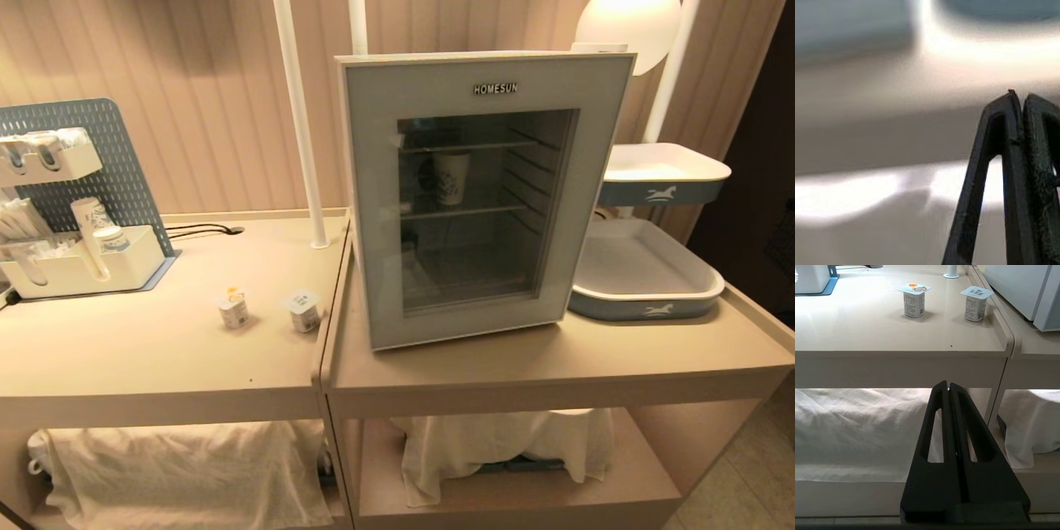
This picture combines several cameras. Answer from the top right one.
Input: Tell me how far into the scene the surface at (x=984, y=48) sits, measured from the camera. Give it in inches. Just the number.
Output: 23.1
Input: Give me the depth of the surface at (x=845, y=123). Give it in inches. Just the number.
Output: 21.0
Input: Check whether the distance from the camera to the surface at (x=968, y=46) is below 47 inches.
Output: Yes.
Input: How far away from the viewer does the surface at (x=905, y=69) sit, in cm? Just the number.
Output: 57.2
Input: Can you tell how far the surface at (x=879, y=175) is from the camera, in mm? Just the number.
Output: 580
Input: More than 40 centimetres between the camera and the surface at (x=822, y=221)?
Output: Yes.
